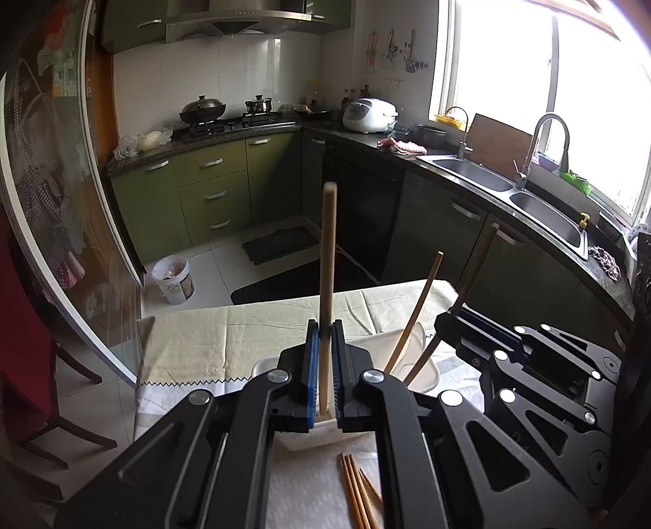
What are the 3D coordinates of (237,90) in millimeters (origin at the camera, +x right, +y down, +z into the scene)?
(-675, -1377, 1517)

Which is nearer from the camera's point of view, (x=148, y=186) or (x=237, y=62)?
(x=148, y=186)

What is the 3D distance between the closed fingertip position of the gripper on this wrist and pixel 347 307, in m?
0.32

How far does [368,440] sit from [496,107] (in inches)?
63.97

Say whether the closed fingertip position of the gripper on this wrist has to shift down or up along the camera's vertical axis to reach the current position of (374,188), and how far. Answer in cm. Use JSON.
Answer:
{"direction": "up", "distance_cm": 41.6}

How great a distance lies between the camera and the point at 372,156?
42.95 inches

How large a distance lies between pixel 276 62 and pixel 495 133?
1.71 m

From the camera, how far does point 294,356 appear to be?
9.5cm

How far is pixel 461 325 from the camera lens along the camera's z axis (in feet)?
0.41

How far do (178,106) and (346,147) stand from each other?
1.32 m

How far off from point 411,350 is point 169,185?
1549 millimetres

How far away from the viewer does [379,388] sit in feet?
0.24

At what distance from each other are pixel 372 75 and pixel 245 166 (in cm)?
115.7

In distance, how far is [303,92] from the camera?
1818 millimetres

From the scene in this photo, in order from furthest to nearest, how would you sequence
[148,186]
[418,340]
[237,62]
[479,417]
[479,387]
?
[237,62] → [148,186] → [479,387] → [418,340] → [479,417]

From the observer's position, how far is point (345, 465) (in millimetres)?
235

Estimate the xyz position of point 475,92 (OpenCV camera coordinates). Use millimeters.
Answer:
(914, -1043, 1019)

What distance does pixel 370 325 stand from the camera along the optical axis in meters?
0.41

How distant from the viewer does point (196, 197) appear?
1.40 meters

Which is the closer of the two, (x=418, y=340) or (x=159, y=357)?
(x=418, y=340)

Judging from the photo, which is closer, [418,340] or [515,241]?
[418,340]

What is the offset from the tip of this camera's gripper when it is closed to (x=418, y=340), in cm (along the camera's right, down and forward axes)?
(8.5, 3.1, 7.6)

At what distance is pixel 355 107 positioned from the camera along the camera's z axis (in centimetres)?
126.5

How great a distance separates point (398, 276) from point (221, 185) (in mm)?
1207

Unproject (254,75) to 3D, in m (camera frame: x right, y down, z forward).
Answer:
(-0.551, -1.521, 1.507)

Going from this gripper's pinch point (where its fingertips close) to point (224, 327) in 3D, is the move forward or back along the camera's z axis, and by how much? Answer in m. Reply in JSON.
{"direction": "forward", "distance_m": 0.261}

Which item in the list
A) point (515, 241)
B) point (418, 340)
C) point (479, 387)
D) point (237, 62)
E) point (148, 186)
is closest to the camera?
point (418, 340)
